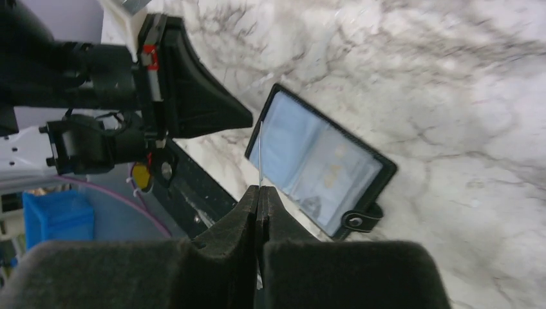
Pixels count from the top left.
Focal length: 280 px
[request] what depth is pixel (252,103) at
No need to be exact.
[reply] 0.34 m
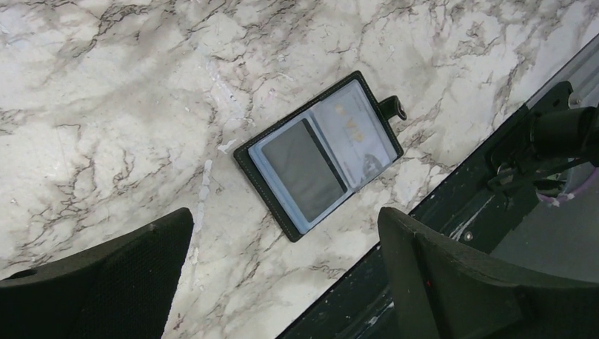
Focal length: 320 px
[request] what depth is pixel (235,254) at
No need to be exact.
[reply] 0.29 m
